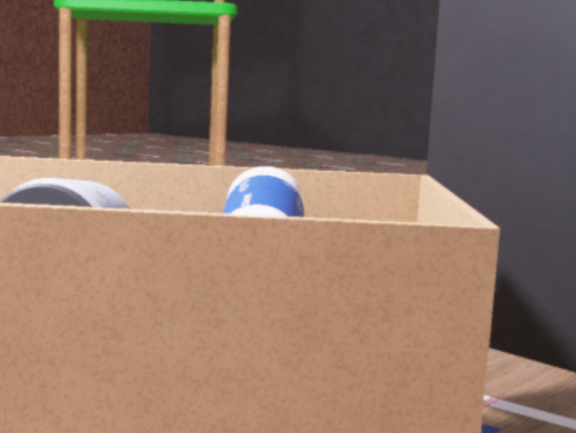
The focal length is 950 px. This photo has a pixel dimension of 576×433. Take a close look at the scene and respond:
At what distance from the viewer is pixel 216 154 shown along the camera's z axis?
2347 millimetres

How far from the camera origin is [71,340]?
474mm

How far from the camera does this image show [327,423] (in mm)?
479

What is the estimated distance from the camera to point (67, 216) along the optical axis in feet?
1.527

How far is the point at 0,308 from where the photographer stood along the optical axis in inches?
18.61

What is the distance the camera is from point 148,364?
47.6 centimetres

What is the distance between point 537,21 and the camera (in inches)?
28.70

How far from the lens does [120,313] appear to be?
0.472 metres
